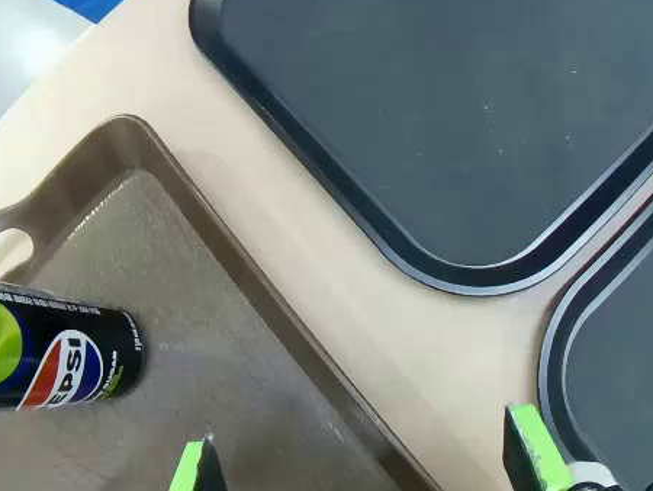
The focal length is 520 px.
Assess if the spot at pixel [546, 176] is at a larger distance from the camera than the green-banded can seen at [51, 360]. yes
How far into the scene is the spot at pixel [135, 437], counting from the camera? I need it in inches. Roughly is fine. 10
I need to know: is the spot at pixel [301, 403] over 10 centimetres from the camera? yes
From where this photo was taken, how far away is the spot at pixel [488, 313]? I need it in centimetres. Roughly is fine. 23
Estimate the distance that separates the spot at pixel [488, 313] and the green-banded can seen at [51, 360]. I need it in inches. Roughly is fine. 7
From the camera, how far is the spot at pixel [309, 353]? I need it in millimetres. 241
